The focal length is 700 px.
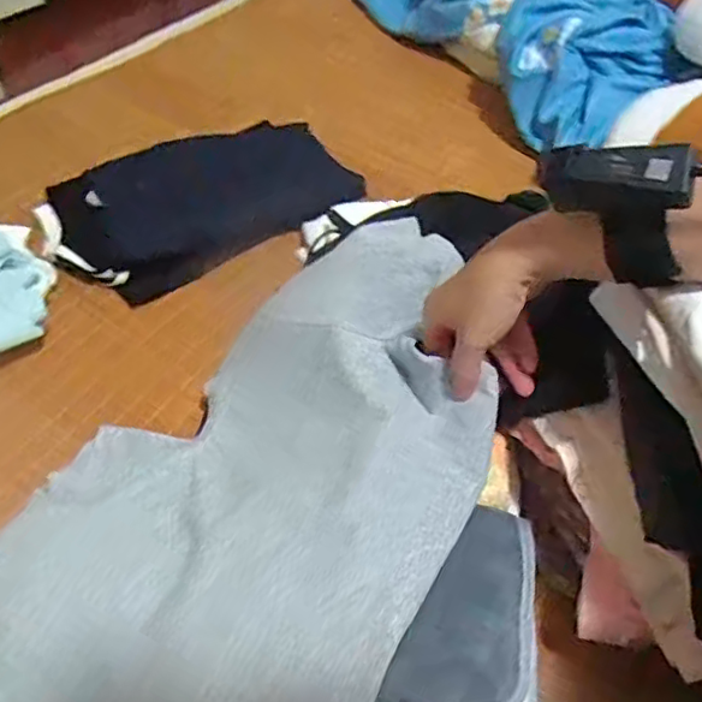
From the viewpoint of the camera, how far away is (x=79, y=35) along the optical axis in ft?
6.648

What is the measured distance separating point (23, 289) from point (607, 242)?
21.28 inches

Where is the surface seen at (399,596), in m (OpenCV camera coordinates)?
(0.028, 0.142, 0.407)

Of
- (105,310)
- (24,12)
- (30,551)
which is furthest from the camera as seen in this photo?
(24,12)

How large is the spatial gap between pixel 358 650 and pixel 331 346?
0.236 metres

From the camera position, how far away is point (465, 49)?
1.024 m

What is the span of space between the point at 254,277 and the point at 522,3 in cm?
54.7

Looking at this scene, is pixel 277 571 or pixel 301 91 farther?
pixel 301 91

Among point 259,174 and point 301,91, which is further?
point 301,91

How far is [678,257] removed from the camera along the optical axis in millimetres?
398

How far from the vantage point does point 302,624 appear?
1.345ft

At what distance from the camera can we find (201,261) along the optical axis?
0.763 meters

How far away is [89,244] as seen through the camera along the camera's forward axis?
0.759 metres

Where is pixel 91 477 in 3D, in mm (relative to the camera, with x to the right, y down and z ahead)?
(-203, 99, 550)

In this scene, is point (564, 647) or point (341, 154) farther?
point (341, 154)

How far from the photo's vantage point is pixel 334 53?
101.5 centimetres

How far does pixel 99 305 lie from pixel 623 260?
0.528 m

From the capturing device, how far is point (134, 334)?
28.21 inches

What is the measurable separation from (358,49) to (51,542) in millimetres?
817

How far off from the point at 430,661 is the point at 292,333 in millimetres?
287

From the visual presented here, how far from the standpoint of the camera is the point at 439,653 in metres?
0.402

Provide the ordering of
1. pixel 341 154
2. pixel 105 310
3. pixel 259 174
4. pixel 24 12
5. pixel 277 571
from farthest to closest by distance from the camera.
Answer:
pixel 24 12
pixel 341 154
pixel 259 174
pixel 105 310
pixel 277 571

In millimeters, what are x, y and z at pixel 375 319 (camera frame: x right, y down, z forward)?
(20, -25, 558)
